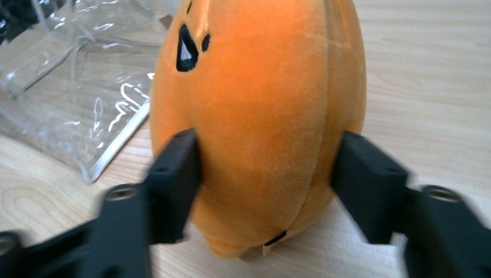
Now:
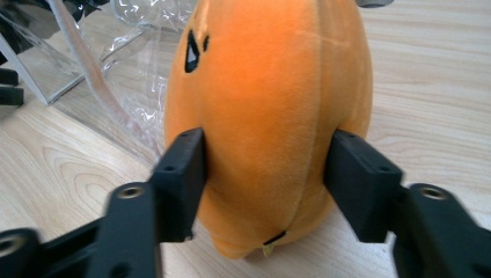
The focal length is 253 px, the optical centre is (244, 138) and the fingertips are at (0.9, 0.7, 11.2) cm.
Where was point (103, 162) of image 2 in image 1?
[33, 175]
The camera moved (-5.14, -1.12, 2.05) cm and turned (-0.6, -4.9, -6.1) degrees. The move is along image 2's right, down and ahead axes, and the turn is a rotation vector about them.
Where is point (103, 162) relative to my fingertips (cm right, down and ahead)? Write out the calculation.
In image 1: (33, 175)
Lens distortion: small
With the camera's turn undone = (33, 175) rotated by (0.6, 4.9, 6.1) degrees = (65, 150)
Parallax in x = 65 − 103 = -38 px
Pixels from centre = 65 − 244 = -179 px
Depth = (focal length × move right − pixels from centre × move ahead) ÷ parallax = (253 × (-5.14) − (-179) × 2.05) ÷ (-38) = (-1300.42 − (-366.95)) ÷ (-38) = -933.47 ÷ (-38) = 24.6 cm
Right of the camera ≈ -13.9 cm
Down from the camera ≈ 2.4 cm
From the fingertips = (right, down, depth) − fingertips = (-13.9, 2.4, 24.6) − (0.9, 0.7, 11.2) = (-14.8, 1.7, 13.4) cm
If I closed now, would that point be between the fingertips? no
